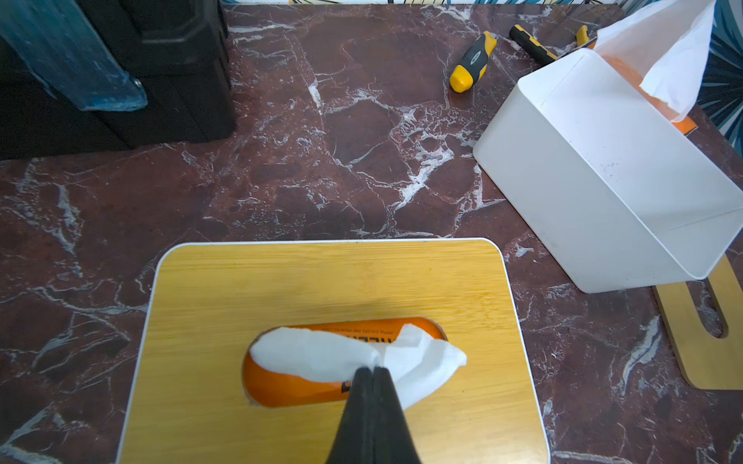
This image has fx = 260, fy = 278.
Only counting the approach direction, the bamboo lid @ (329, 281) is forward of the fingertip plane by 0.063 meters.
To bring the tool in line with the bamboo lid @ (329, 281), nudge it left.
